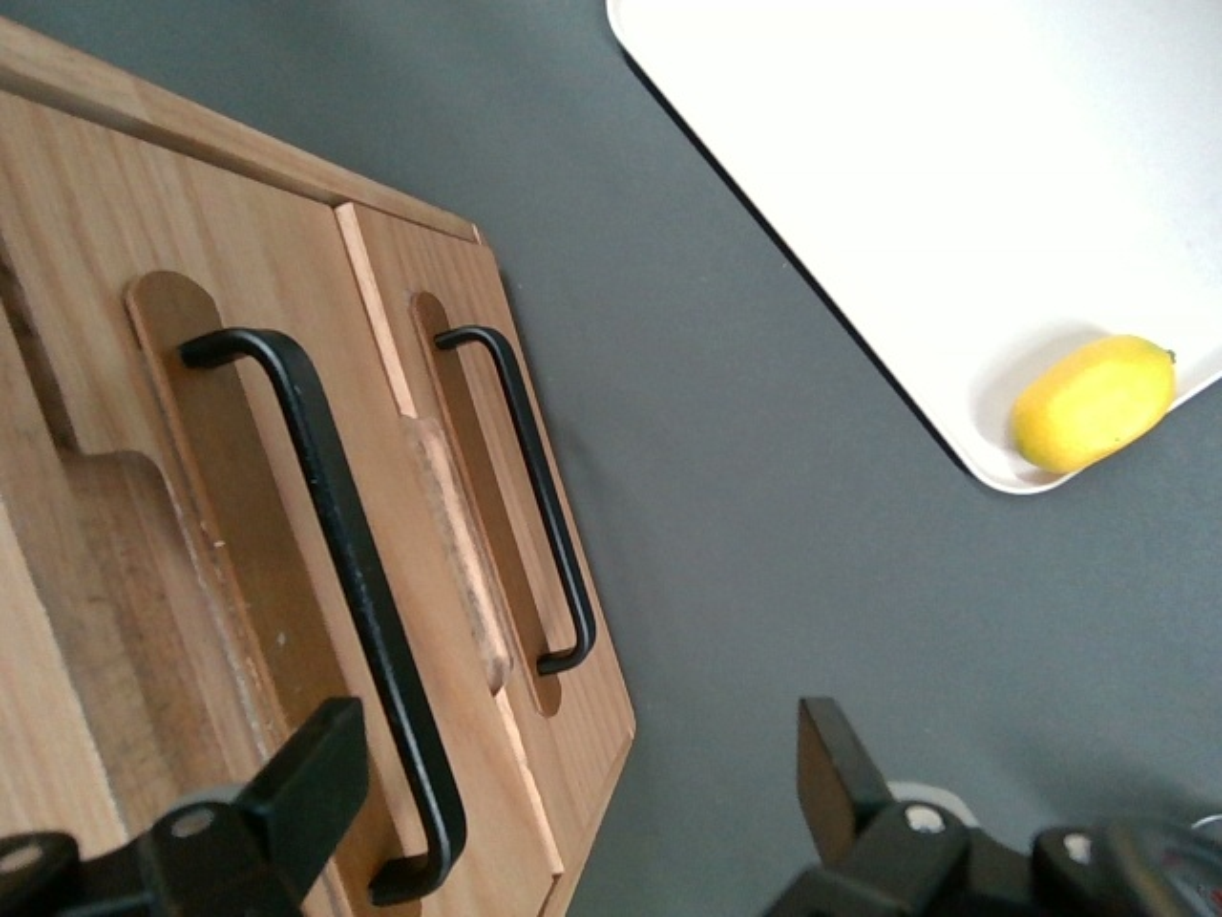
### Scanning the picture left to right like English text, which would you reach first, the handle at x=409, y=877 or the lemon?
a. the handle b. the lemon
a

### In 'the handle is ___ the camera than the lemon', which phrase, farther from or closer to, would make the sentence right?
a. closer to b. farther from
a

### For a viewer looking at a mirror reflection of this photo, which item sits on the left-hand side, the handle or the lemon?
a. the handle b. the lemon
b

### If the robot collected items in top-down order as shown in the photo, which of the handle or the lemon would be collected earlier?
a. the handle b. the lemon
b

